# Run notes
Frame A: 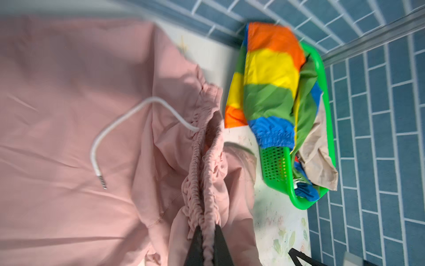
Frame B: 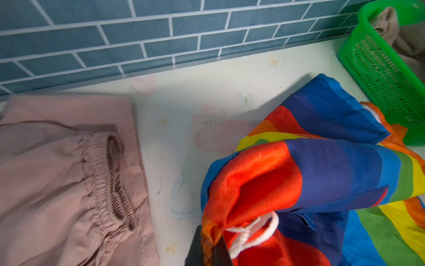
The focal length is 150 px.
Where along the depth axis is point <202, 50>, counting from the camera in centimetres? The camera is 37.3 cm from point <202, 50>.
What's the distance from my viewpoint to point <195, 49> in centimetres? Roughly 36.2 cm.
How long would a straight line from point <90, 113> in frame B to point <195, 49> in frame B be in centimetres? That's roughly 26.2 cm.
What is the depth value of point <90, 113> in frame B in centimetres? Around 27.2 cm.
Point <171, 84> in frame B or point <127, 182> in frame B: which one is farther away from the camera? I'd go with point <171, 84> in frame B.
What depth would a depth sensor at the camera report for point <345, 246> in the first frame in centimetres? Close to 53.8 cm.
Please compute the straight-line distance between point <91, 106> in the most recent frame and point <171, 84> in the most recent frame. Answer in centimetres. ~16.0 cm
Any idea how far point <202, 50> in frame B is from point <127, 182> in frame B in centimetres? It comes to 32.7 cm.
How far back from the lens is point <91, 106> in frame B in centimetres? About 27.5 cm from the camera.
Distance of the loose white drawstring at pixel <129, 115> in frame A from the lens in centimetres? 21.7 cm or so.
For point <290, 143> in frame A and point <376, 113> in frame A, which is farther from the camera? Farther: point <376, 113> in frame A
